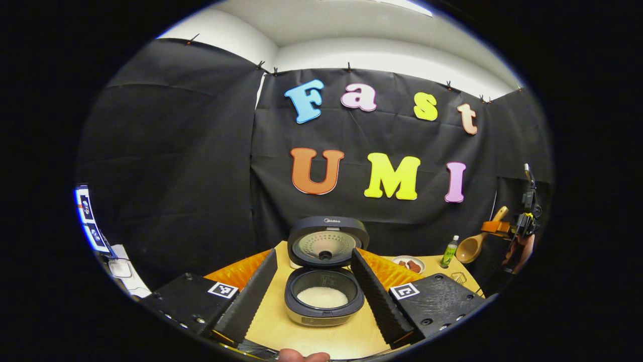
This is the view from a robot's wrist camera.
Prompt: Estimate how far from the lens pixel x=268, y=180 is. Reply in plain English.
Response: Looking through the camera, pixel x=268, y=180 is about 94.1 centimeters away.

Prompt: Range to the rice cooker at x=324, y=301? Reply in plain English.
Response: The camera sees the rice cooker at x=324, y=301 at a depth of 37.7 centimeters.

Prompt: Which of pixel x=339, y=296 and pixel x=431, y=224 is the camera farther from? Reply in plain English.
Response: Between pixel x=339, y=296 and pixel x=431, y=224, the greater distance from the camera belongs to pixel x=431, y=224.

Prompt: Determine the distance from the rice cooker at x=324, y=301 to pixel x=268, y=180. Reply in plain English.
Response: The straight-line distance between the rice cooker at x=324, y=301 and pixel x=268, y=180 is 79.2 centimeters.

